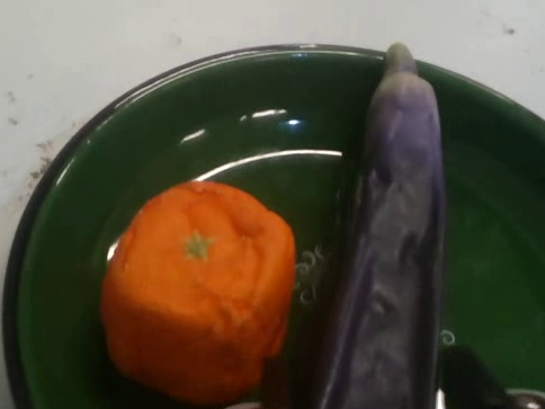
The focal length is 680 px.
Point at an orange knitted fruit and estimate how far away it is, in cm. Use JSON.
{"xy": [198, 294], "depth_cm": 18.9}
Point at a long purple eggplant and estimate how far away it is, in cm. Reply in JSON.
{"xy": [389, 282], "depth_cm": 21.1}
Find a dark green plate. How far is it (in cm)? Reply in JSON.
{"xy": [73, 282], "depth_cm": 22.6}
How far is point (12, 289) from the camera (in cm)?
20.3
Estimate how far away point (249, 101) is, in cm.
28.0
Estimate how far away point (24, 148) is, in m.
0.272
